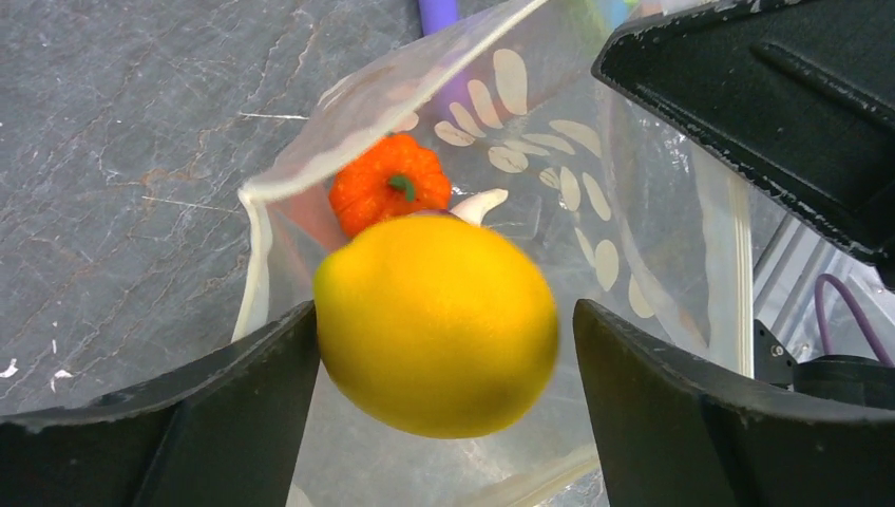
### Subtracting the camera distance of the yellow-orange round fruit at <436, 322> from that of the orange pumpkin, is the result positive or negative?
positive

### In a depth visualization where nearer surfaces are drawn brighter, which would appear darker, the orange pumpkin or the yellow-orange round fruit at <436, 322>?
the orange pumpkin

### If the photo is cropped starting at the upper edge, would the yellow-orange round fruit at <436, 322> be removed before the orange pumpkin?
no

